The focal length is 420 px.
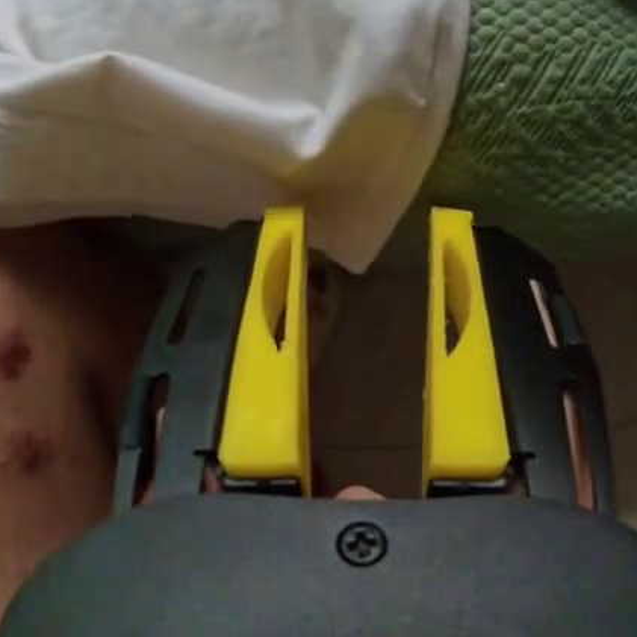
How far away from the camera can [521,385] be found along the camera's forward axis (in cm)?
7.0

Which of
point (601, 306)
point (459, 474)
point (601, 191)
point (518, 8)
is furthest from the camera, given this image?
point (601, 306)

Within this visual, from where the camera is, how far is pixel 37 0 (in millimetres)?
134

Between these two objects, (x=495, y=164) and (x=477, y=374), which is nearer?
(x=477, y=374)

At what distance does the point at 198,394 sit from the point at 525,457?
2.25 inches

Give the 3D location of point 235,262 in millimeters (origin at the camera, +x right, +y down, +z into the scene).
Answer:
(-20, -13, 97)

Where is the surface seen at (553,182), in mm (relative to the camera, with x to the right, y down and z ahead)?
(88, -48, 135)

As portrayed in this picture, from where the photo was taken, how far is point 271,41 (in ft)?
0.391

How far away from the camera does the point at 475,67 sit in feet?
0.383

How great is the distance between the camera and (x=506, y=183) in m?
0.139

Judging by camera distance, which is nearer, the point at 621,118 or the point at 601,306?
the point at 621,118

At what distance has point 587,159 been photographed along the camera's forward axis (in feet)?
0.418

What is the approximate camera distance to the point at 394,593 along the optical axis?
48 millimetres

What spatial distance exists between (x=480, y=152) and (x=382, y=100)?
0.042 meters

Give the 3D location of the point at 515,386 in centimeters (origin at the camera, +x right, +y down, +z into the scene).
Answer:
(3.4, 1.3, 7.0)

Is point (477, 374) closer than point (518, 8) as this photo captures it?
Yes

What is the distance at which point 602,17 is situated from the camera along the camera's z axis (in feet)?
0.337

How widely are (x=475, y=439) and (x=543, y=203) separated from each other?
11.5 cm

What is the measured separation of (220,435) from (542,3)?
16.2cm

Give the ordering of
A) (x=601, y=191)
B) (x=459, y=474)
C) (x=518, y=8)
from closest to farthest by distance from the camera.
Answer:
(x=459, y=474), (x=518, y=8), (x=601, y=191)

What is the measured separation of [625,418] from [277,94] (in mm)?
678

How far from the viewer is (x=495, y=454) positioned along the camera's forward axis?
0.210 feet

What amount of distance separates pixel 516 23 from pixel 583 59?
0.028 m
